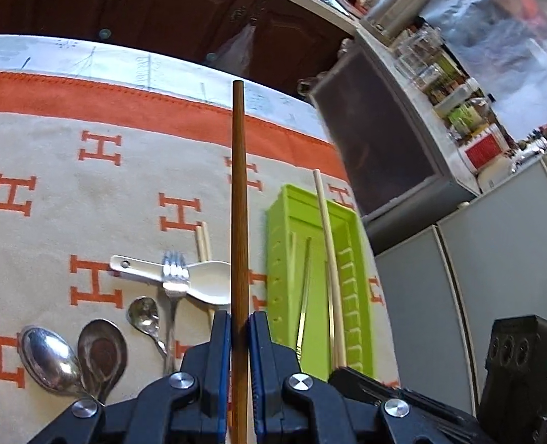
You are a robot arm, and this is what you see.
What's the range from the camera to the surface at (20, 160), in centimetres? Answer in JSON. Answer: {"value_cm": 23.2}
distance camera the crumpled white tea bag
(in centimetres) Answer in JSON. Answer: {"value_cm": null}
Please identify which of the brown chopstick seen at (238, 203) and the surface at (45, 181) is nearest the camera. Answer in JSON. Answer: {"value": "brown chopstick seen at (238, 203)"}
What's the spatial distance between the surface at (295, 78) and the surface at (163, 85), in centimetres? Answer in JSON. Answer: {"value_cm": 81.5}
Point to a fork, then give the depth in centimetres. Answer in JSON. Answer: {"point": [173, 277], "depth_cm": 26.1}
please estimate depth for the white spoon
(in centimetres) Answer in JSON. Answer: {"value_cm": 27.9}
